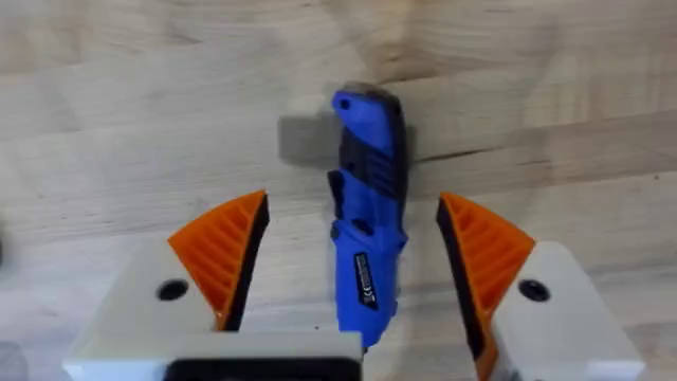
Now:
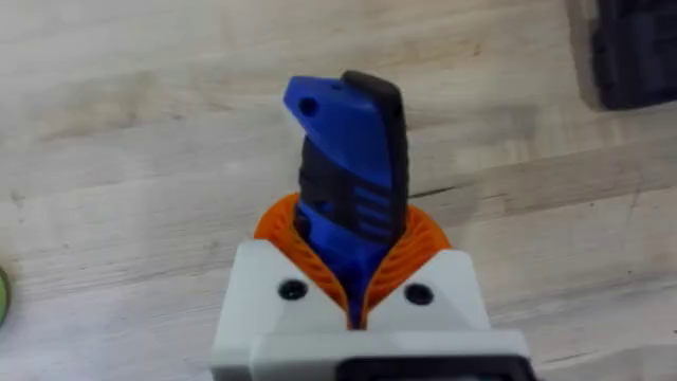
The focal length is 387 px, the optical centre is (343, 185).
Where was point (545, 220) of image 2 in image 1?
[590, 193]
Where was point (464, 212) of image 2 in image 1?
[492, 179]
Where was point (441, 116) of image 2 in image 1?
[479, 57]
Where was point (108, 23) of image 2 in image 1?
out of view
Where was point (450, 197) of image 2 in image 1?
[476, 161]
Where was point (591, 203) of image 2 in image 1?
[657, 176]
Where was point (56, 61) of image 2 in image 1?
out of view
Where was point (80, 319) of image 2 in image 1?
[76, 264]
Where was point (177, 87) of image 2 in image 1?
[124, 8]
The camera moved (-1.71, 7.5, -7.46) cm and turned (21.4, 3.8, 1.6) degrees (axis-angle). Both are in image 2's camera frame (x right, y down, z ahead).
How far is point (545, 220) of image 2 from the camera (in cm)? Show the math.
Same point in image 1: (590, 193)
Lens distortion: small
With the camera's turn undone = (590, 193) rotated by (-21.4, -3.8, -1.6) degrees = (574, 335)
Shift in y = 335 − 220 = 115 px
Pixels from centre = 335 − 185 = 150 px
Depth = (focal length × move down − pixels from centre × move ahead) ÷ shift = (387 × 7.5 − 150 × (-7.46)) ÷ 115 = (2902.5 − (-1119)) ÷ 115 = 4021.5 ÷ 115 = 35.0 cm
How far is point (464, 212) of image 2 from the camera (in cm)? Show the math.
Same point in image 1: (492, 179)
Lens distortion: small
With the camera's turn undone = (492, 179) rotated by (-21.4, -3.8, -1.6) degrees = (473, 324)
Shift in y = 324 − 212 = 112 px
Pixels from centre = 324 − 185 = 139 px
Depth = (focal length × move down − pixels from centre × move ahead) ÷ shift = (387 × 7.5 − 139 × (-7.46)) ÷ 112 = (2902.5 − (-1036.94)) ÷ 112 = 3939.44 ÷ 112 = 35.2 cm
